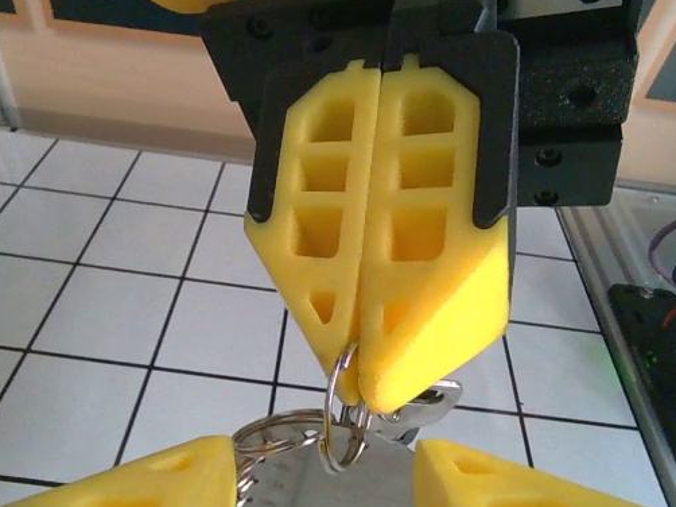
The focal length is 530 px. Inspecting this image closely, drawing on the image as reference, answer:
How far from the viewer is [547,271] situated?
56.8cm

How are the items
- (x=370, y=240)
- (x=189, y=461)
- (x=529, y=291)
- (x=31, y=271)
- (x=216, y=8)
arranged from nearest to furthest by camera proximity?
(x=189, y=461) < (x=370, y=240) < (x=216, y=8) < (x=31, y=271) < (x=529, y=291)

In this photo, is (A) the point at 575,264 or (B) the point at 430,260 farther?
(A) the point at 575,264

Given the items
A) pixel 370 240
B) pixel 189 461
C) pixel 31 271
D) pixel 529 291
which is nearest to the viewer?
pixel 189 461

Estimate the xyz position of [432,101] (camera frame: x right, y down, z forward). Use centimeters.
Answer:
(1.9, -3.0, 10.7)

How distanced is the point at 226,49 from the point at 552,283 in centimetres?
49.6

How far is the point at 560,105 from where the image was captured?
0.136m

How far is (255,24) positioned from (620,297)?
518 mm

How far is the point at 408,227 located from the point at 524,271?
1.630ft

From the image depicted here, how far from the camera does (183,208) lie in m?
0.563

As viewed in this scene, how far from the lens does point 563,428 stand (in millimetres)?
431

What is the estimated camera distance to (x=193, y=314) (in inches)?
18.18

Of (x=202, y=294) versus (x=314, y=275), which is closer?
(x=314, y=275)

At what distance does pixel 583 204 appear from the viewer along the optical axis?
0.502 feet

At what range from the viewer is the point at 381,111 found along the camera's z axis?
0.107m

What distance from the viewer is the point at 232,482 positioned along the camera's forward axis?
91 millimetres

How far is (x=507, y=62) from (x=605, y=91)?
1.67 inches

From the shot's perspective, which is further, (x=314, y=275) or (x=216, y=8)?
(x=216, y=8)

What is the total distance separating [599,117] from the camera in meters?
0.136

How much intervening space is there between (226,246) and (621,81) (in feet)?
1.449

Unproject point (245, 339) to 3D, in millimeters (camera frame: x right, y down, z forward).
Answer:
(-79, 73, 450)

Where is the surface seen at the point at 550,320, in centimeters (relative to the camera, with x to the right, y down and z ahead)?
(20.4, 6.4, 51.7)

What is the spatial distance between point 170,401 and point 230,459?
1.105ft
